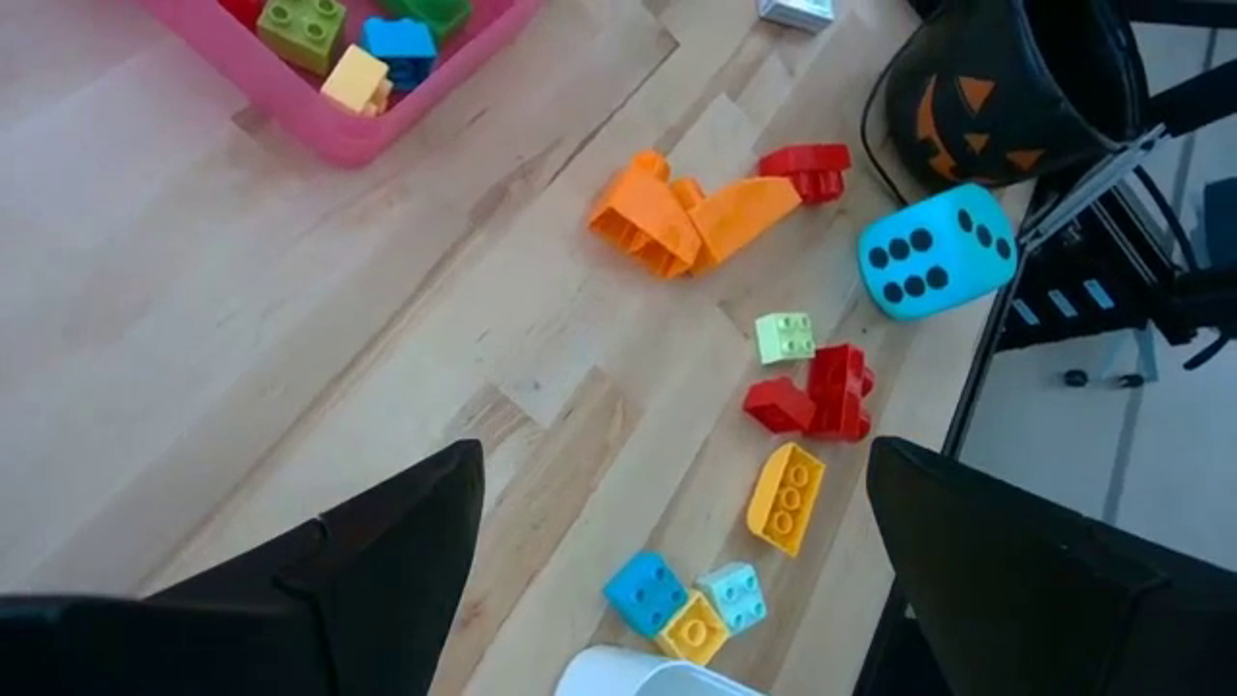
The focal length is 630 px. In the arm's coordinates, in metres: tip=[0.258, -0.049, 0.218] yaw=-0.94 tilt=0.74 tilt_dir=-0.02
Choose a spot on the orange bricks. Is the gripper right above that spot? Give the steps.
Orange bricks: pixel (687, 215)
Going straight down, the gripper lands at: (421, 481)
Offset right in the picture ≈ 0.143 m
Offset up in the picture ≈ 0.160 m
Picture right, in the arm's axes = (cos(yaw), sin(yaw)) = (cos(-0.94), sin(-0.94)) = (0.590, -0.808)
Picture up, in the arm's axes = (-sin(yaw), cos(yaw)) = (0.808, 0.590)
Move = offset right × picture right + offset up × picture up = 0.143 × (0.590, -0.808) + 0.160 × (0.808, 0.590) = (0.214, -0.021) m
Goal = tip + move = (0.258, -0.049) + (0.214, -0.021) = (0.472, -0.070) m
Distance to move = √(0.214² + (-0.021)²) = 0.215 m
Lined up (within 0.02 m)? 0.215 ≥ 0.02, so no
